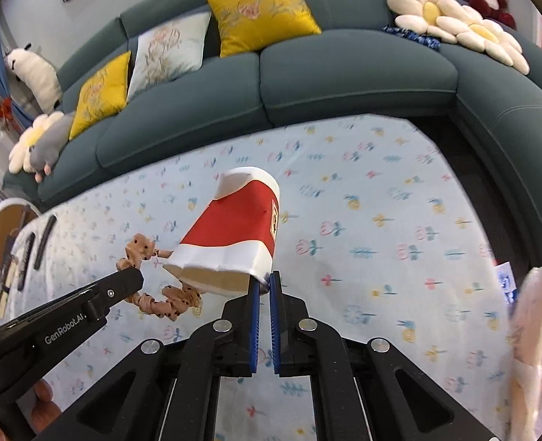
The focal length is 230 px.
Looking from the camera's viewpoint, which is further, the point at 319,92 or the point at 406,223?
the point at 319,92

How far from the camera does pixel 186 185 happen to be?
0.313 meters

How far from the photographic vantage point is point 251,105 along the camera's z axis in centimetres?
63.2

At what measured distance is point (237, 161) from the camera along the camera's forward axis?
0.313 m

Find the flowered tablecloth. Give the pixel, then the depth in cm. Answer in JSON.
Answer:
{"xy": [376, 233], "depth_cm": 20.6}

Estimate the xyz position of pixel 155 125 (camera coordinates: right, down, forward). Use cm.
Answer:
(-38.9, -32.4, 67.1)

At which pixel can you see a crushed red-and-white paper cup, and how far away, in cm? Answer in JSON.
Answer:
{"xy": [234, 226], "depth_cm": 13.6}

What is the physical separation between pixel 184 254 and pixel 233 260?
0.040 meters

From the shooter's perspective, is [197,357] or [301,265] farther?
[301,265]

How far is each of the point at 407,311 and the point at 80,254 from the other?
1.539 ft

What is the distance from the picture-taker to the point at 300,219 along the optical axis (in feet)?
0.777

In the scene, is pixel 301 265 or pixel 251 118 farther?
pixel 251 118

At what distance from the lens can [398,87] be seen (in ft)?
1.791

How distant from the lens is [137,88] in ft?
2.637

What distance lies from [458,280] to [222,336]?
0.210m

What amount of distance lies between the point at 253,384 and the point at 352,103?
2.337 feet

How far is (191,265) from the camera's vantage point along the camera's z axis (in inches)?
5.10

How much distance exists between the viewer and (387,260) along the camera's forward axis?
0.623 ft

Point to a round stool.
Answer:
(6, 226)

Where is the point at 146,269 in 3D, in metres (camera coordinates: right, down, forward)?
(-0.153, 0.060, 0.251)

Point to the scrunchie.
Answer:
[163,303]

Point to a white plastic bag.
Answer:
(533, 346)
